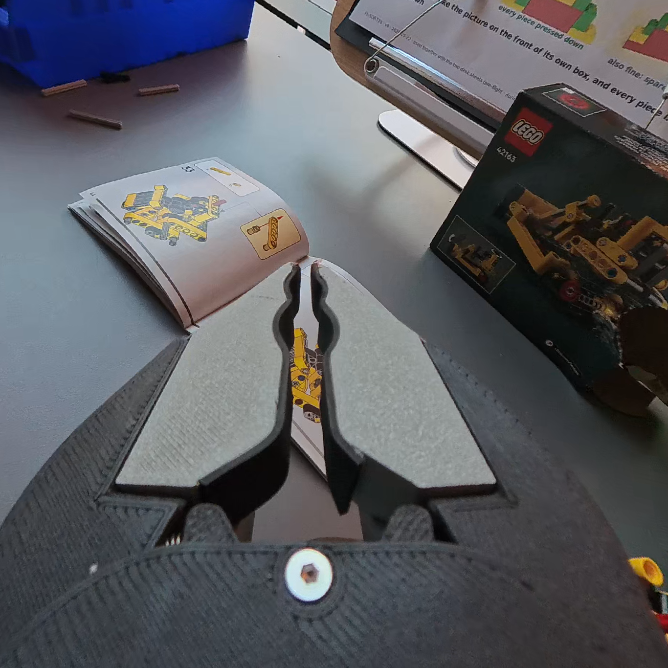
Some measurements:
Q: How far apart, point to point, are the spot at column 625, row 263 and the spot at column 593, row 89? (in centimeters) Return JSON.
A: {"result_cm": 14.3}
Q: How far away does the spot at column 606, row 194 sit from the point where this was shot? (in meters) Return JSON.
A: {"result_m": 0.208}
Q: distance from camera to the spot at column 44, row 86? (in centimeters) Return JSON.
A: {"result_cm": 28.8}
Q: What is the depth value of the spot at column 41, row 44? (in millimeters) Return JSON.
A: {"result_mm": 263}
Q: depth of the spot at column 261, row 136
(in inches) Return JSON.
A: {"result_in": 13.3}
